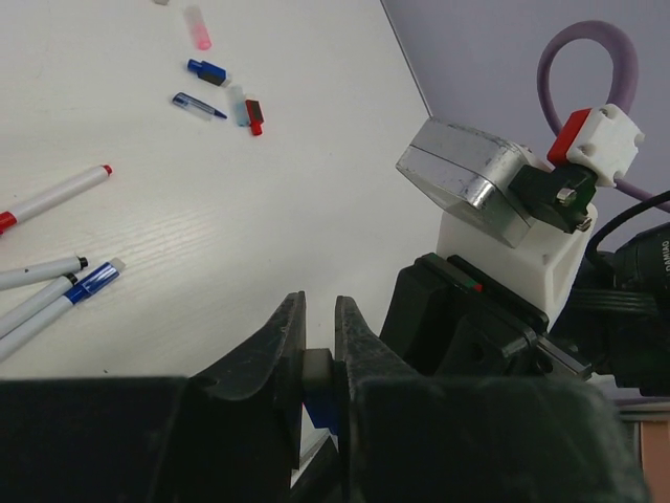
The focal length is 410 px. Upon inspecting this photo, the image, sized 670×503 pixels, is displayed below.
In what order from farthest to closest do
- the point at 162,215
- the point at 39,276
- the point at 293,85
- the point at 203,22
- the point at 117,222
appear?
1. the point at 293,85
2. the point at 203,22
3. the point at 162,215
4. the point at 117,222
5. the point at 39,276

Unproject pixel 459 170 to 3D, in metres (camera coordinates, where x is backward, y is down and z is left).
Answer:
(-0.129, -0.028, -0.038)

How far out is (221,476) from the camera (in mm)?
46

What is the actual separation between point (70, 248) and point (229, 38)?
272mm

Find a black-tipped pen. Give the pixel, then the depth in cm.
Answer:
(42, 271), 24.7 cm

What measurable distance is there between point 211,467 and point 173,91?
37.5cm

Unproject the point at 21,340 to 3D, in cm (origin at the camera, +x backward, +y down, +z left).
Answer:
(-23.3, 4.7, 18.2)

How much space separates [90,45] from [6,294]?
0.199 metres

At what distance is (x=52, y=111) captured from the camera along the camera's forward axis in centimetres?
28.1

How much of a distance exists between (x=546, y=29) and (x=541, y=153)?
0.182 meters

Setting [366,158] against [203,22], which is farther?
[366,158]

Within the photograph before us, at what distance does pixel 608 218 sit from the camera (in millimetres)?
649

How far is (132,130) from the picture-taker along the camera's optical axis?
318 millimetres

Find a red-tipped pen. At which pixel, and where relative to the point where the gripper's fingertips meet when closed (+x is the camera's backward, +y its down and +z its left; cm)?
[58, 197], offset (-11.5, -5.5, 17.7)

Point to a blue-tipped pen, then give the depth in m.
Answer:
[96, 280], 0.263 m

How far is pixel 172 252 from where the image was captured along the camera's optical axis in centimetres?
31.6

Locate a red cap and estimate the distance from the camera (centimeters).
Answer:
[254, 110], 39.8 centimeters

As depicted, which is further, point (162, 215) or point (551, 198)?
point (162, 215)

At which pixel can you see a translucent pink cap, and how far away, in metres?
(196, 26), 0.387 metres

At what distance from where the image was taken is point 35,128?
0.270 metres

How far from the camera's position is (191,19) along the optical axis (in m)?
0.387

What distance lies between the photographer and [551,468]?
30 mm
